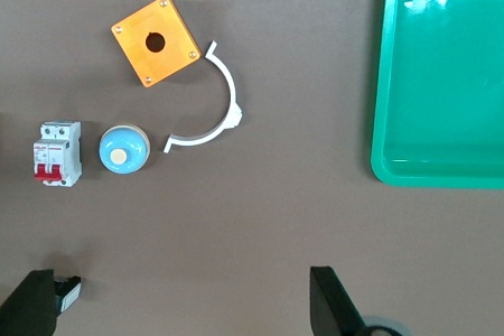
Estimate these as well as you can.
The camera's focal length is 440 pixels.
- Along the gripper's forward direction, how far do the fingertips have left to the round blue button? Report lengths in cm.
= 37.1
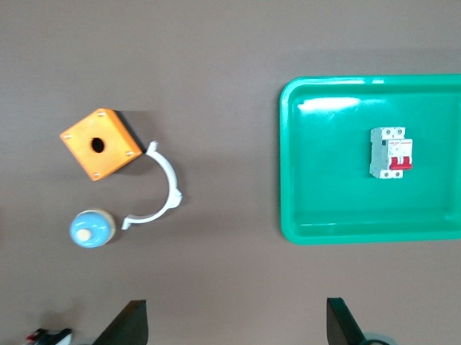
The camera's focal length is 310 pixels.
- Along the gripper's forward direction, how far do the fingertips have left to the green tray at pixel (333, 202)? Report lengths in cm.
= 36.1
